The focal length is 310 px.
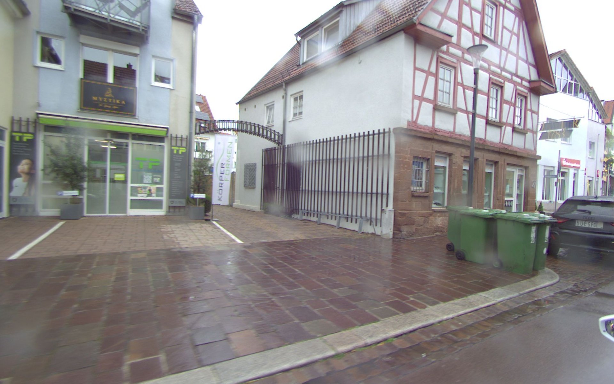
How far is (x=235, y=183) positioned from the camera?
17.5 meters

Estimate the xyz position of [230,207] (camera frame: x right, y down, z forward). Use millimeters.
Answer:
(-3964, 636, 15903)

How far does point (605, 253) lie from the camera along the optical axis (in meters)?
8.16

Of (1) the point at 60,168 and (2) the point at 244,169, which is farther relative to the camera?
(2) the point at 244,169

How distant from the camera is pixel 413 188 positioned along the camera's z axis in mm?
9684

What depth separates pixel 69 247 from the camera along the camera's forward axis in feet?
20.6

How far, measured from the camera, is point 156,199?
11.7 meters

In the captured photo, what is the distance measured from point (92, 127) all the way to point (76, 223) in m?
3.69

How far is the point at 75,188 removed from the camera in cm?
1049

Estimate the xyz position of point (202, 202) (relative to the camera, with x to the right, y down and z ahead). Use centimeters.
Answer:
(-406, 29, 1199)

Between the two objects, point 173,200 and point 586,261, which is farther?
point 173,200

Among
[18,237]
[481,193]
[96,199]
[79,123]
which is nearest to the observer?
[18,237]

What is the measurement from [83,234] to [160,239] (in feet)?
6.14

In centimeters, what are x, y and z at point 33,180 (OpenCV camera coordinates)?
(-876, -44, 1001)

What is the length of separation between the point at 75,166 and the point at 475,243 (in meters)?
11.1

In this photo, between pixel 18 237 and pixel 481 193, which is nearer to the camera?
pixel 18 237

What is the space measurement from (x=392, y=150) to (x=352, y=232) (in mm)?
2600

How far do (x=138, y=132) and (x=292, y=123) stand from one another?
577cm

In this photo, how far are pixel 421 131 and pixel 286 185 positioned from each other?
5955 millimetres

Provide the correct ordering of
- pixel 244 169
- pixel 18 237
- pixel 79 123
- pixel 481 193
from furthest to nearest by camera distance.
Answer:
pixel 244 169, pixel 481 193, pixel 79 123, pixel 18 237

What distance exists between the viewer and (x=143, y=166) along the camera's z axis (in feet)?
37.6

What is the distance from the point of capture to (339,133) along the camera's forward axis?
10786 mm

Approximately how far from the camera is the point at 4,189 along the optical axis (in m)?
9.51
